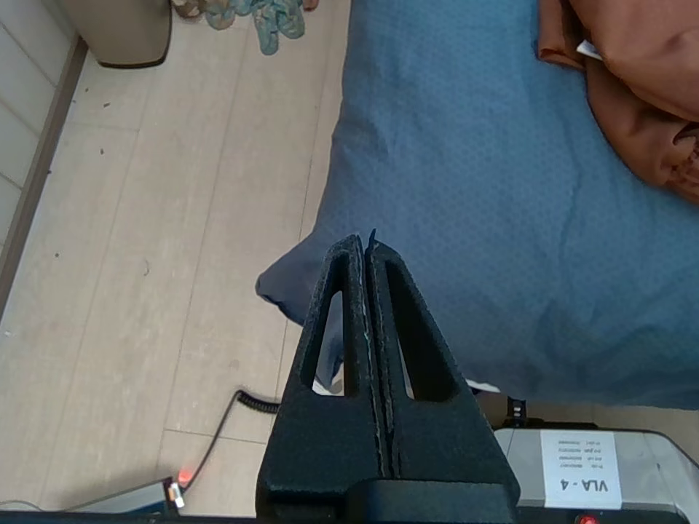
From the lens, the brown garment at (678, 94) is about 37 centimetres away.
Comparing pixel (641, 283) and pixel (279, 139), the smaller distance from the camera belongs to pixel (641, 283).
Comparing pixel (269, 203) with pixel (656, 419), the nearer to the camera is pixel (656, 419).
Pixel (279, 139) and the brown garment at (678, 94) sit about 87 centimetres from each other.
The camera's distance to pixel (177, 279) comes out to 101 centimetres.
From where the picture was taken, pixel (101, 426) is about 91 centimetres away.
